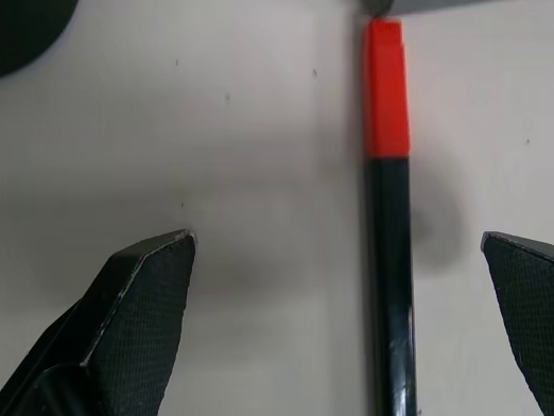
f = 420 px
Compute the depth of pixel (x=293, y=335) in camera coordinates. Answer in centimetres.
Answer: 11 cm
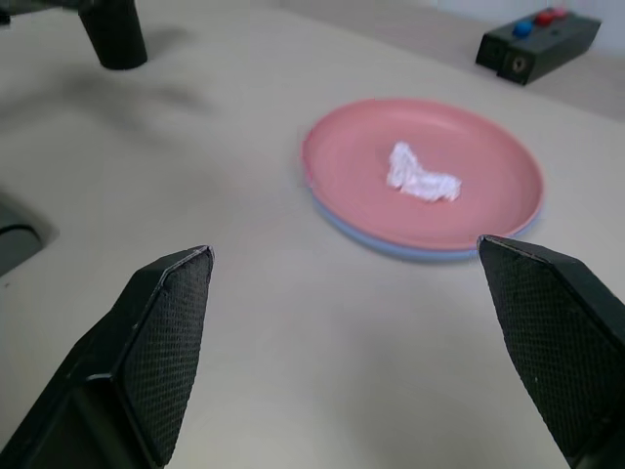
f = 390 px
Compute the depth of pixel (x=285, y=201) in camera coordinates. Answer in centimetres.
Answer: 33 cm
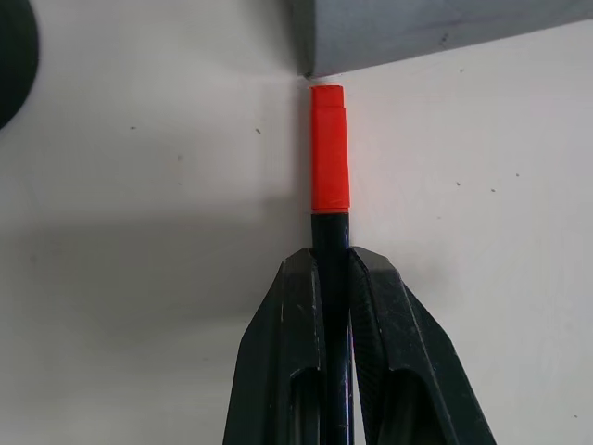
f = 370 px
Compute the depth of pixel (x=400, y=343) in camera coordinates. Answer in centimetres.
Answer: 6 cm
